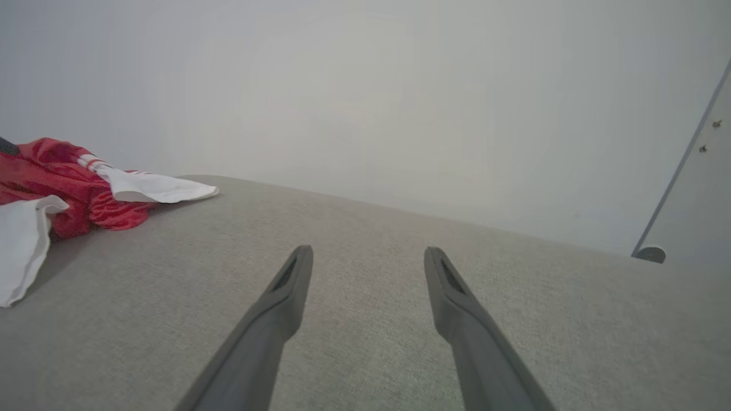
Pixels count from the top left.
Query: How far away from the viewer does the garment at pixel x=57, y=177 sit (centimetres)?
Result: 29.6
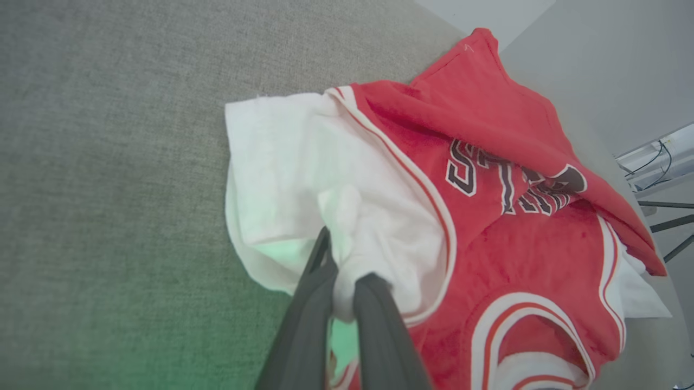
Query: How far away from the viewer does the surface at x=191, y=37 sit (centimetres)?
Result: 12.5
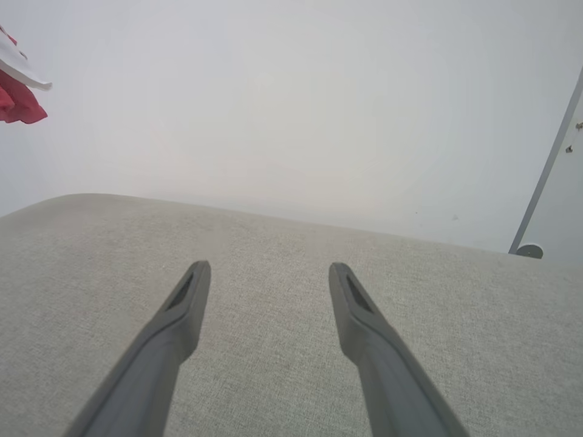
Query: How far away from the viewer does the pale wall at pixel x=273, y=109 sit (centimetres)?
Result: 53.7
